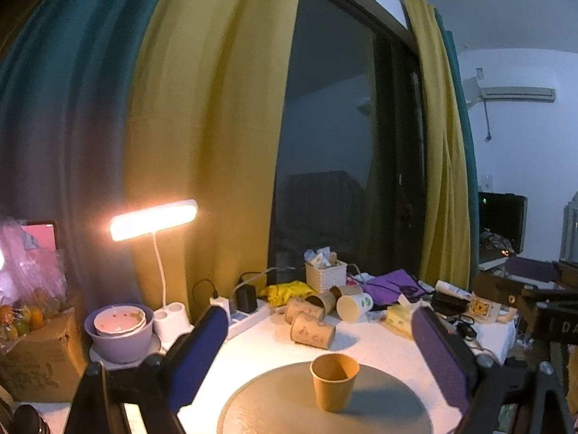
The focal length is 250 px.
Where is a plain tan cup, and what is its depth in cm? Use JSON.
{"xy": [333, 371], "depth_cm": 35.3}
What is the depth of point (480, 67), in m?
1.49
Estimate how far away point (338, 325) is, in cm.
59.6
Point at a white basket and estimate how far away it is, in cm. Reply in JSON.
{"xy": [320, 279], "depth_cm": 69.7}
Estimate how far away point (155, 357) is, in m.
0.07
